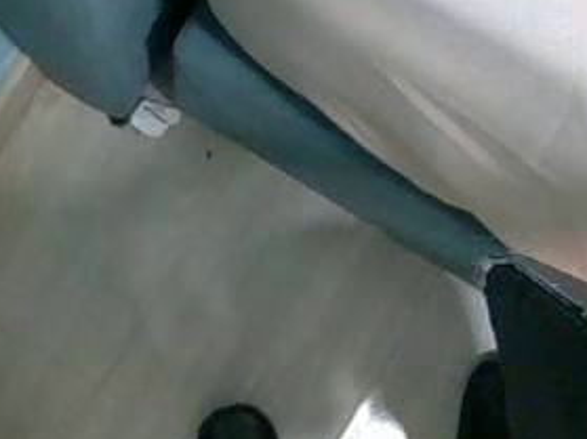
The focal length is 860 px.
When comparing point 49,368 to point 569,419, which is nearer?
point 569,419

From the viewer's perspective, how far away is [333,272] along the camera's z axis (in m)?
0.714

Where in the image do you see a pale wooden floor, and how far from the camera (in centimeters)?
[106,305], 69.4 centimeters

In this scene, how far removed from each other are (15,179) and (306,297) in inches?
10.17

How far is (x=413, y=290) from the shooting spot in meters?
0.718

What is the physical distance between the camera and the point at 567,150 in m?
0.349

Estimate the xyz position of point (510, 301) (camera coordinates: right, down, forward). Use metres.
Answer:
(0.026, 0.010, 0.109)

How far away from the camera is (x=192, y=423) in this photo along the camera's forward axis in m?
0.693

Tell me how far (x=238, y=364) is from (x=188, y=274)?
0.084 meters

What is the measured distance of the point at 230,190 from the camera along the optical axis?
712 millimetres

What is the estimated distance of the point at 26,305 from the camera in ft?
2.252

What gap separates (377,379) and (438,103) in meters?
0.386

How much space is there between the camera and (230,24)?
0.424 meters

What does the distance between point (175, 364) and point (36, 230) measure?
0.159m

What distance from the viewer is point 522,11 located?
12.19 inches

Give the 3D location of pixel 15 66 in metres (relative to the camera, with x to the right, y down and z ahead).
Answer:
(-0.200, -0.111, 0.596)

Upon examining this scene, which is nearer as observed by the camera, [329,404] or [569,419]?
[569,419]

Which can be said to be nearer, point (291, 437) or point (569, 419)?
point (569, 419)
